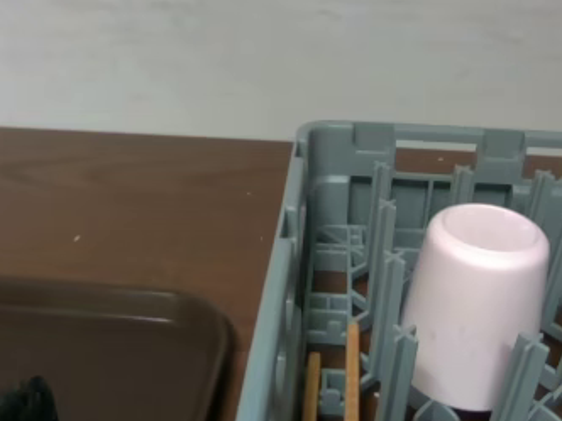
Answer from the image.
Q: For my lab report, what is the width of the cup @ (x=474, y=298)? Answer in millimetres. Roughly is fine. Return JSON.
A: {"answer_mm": 60}
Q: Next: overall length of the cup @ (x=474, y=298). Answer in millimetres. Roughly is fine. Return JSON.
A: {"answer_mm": 98}
